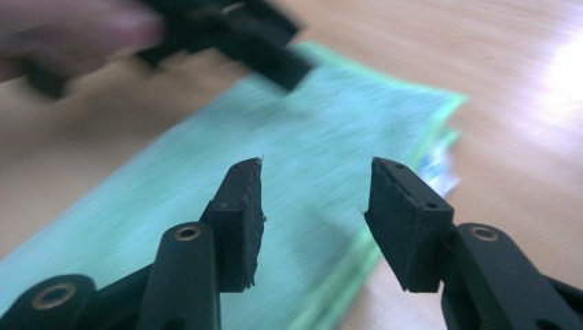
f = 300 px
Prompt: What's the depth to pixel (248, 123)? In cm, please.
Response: 18.2 cm

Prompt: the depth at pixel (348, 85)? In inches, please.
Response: 7.7 in

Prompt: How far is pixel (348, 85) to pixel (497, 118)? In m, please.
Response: 0.091 m

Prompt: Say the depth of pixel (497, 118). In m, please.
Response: 0.178 m

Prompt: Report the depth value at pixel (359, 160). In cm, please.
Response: 16.1 cm

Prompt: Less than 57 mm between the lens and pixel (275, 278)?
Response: No

